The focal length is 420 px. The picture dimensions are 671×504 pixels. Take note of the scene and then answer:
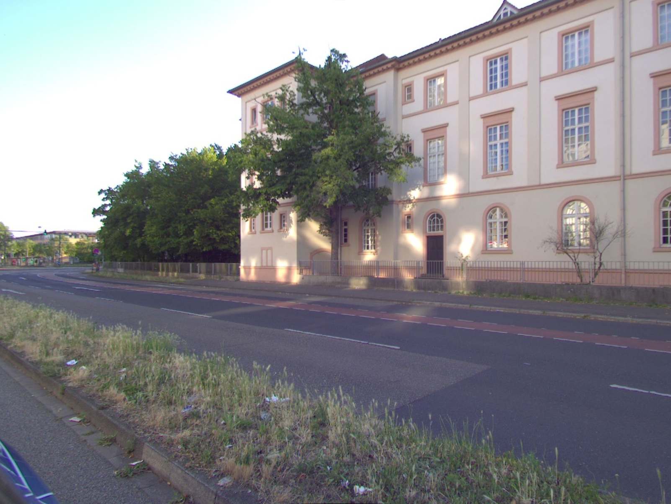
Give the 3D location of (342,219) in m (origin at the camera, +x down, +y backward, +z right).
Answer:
(-2.05, -27.31, 0.41)

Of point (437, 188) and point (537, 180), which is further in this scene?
point (437, 188)

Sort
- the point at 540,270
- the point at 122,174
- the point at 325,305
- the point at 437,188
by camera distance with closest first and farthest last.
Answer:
the point at 325,305
the point at 540,270
the point at 437,188
the point at 122,174

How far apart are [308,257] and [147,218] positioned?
1768cm

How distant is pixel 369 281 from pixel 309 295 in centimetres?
330

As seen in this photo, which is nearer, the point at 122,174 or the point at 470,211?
the point at 470,211

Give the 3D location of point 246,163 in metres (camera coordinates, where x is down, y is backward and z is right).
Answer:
(-4.48, -21.83, -4.64)

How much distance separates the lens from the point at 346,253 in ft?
88.8

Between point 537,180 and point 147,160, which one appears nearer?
point 537,180

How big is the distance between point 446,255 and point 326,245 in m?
7.72

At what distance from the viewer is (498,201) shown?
2064 cm

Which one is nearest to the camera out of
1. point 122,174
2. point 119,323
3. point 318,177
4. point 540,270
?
point 119,323

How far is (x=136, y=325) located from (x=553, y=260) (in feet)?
56.5

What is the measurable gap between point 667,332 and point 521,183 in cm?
1193

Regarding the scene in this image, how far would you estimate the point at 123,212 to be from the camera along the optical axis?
123ft

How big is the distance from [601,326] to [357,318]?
19.3 feet

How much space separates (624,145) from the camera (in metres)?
17.1

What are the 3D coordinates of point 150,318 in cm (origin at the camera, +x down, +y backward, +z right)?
(167, -1091, -479)

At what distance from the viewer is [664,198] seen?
16.2 meters

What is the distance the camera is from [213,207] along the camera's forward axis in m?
34.5

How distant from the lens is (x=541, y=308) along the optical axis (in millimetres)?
13147

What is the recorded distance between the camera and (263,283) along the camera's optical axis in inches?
1059

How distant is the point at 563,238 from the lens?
61.2ft
